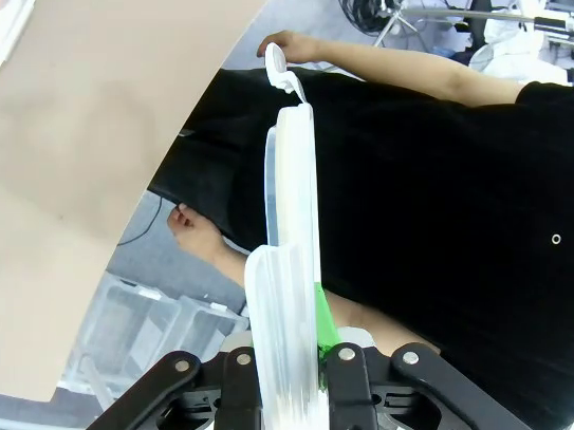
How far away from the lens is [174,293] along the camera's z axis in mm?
1743

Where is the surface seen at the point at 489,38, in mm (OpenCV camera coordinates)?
(1503, -1323, 2371)

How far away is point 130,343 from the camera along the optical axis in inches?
62.47

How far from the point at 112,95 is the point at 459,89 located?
45.3 cm

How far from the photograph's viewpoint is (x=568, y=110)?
0.33 meters

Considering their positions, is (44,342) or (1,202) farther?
(44,342)

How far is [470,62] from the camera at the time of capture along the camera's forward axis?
95.45 inches

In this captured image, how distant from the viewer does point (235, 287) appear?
200.1 cm

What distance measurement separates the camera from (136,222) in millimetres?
1503

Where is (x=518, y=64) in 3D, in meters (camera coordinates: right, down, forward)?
(1.675, -1.100, 2.287)

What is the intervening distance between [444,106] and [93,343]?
160.5cm

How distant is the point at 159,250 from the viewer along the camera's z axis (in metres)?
1.63

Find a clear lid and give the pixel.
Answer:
(291,277)

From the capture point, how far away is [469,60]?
7.988 ft

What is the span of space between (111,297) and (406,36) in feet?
7.72

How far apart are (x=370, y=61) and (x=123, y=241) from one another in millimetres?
1287

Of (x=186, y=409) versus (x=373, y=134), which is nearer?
(x=186, y=409)

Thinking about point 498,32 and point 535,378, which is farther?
point 498,32
